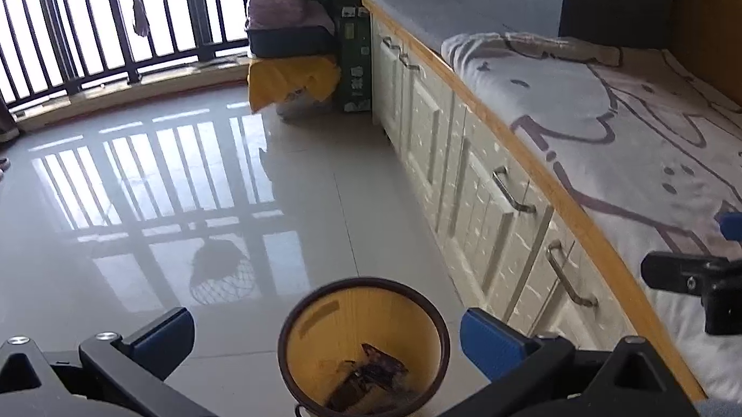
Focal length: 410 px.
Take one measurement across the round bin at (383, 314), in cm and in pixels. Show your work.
Physical size ≈ 24.5 cm
Edge pixels: (278, 349), (449, 349)
Size in the image = 449 - 278 = 171 px
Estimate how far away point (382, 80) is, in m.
1.276
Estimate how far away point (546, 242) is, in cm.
48.3
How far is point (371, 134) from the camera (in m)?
1.506
